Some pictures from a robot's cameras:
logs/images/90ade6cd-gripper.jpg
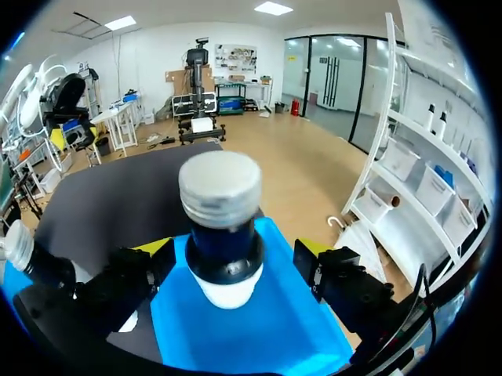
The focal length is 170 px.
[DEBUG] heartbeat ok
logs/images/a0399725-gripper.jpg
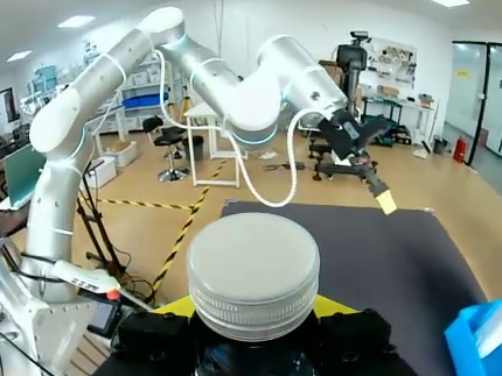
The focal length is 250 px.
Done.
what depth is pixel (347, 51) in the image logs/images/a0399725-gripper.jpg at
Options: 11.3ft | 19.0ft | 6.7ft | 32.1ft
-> 6.7ft
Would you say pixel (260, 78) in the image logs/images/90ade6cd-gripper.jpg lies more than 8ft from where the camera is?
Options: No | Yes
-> Yes
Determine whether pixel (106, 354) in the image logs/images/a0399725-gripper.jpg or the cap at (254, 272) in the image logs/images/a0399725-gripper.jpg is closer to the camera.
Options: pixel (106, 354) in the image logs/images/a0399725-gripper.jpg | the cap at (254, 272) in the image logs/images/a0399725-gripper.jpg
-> the cap at (254, 272) in the image logs/images/a0399725-gripper.jpg
